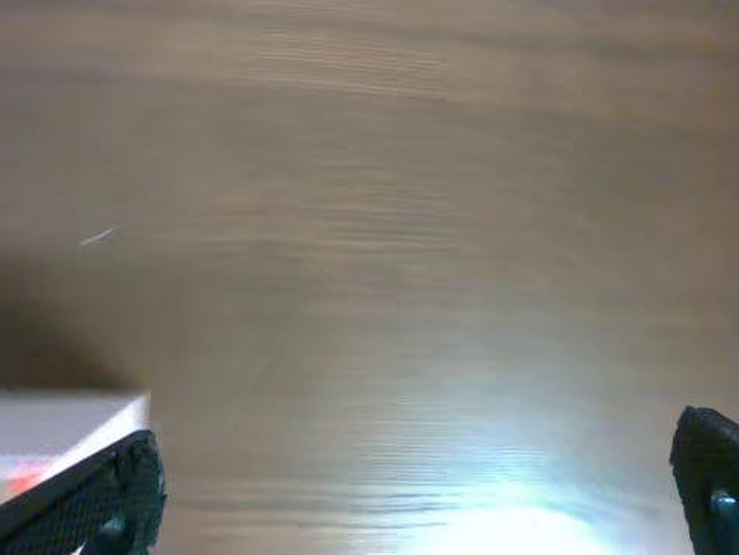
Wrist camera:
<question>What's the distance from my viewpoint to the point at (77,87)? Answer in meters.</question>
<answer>0.288 meters</answer>
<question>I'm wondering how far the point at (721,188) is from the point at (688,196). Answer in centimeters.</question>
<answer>2.6 centimeters</answer>
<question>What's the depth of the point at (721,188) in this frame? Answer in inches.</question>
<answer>13.2 inches</answer>
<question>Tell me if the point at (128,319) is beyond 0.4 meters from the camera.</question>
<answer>no</answer>
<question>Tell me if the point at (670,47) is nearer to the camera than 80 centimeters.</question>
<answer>yes</answer>
